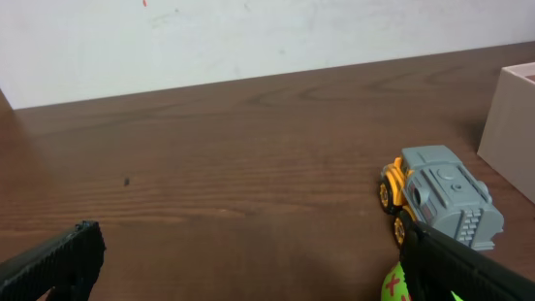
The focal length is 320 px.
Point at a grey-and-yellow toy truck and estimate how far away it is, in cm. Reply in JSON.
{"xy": [432, 193], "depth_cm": 22.6}
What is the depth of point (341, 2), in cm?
52.7
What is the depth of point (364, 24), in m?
0.547
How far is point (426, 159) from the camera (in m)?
0.250
